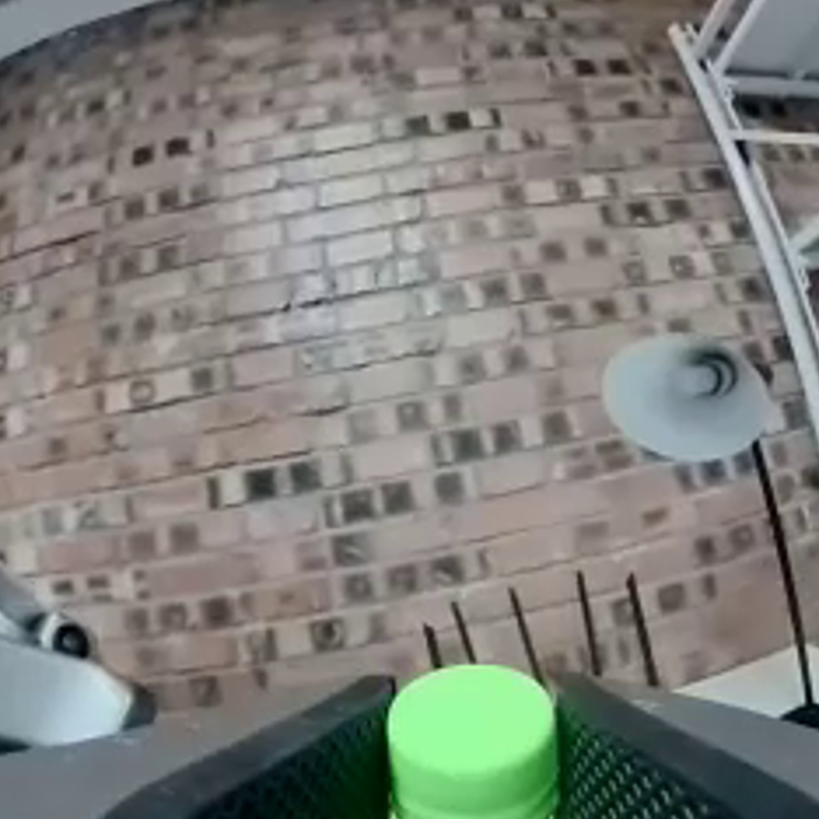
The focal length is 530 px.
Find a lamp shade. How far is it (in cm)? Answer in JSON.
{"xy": [680, 397], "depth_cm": 53.3}
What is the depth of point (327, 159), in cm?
93.9
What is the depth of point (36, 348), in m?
0.829
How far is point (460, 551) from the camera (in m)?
0.824
